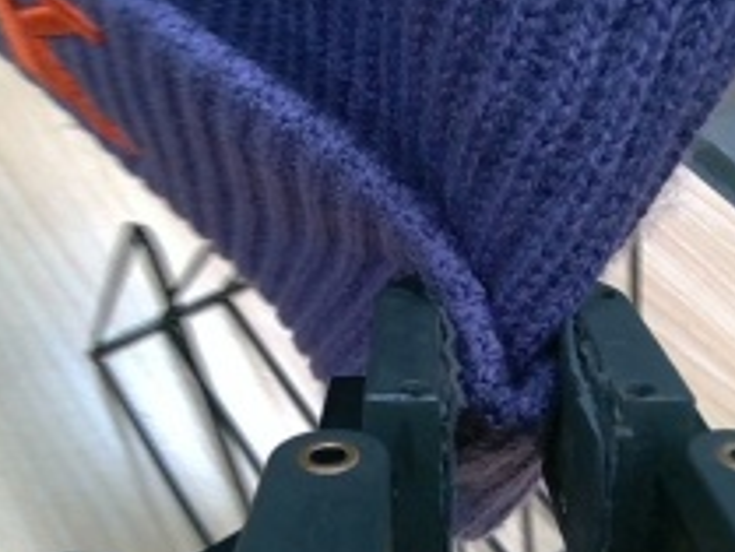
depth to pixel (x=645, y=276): 40.6 cm
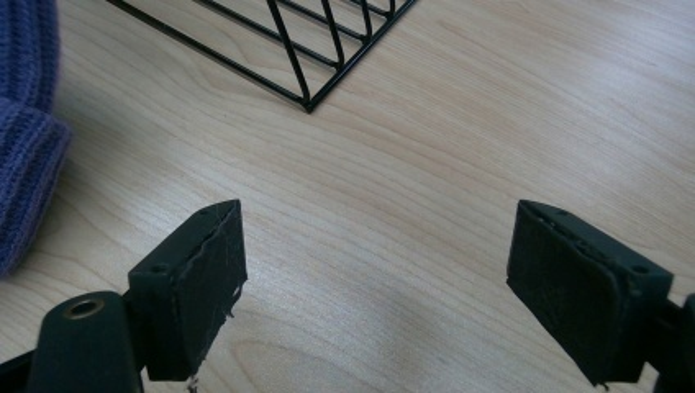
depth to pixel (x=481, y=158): 17.9 cm
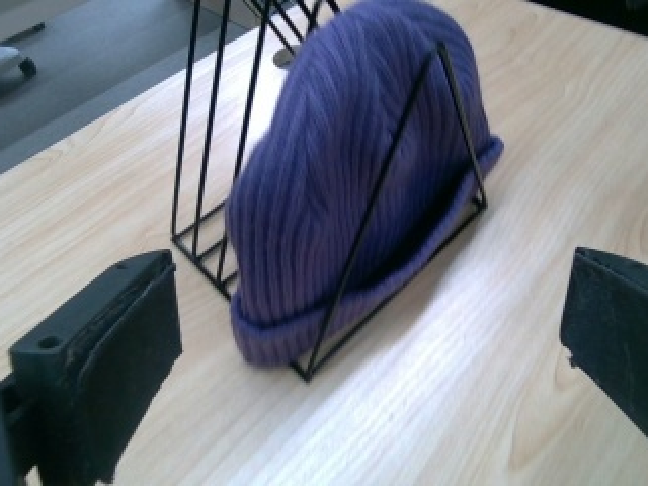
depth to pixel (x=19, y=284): 33.5 cm
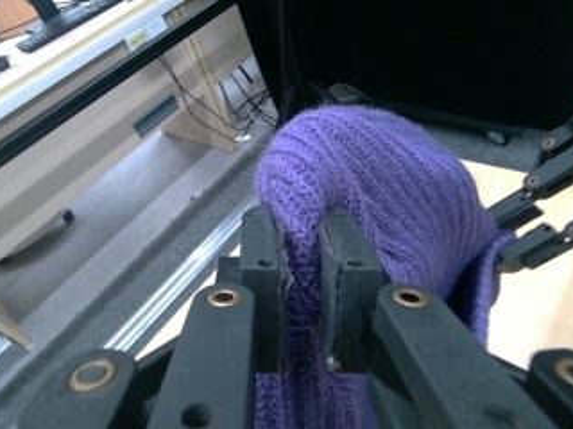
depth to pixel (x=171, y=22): 129.5 cm
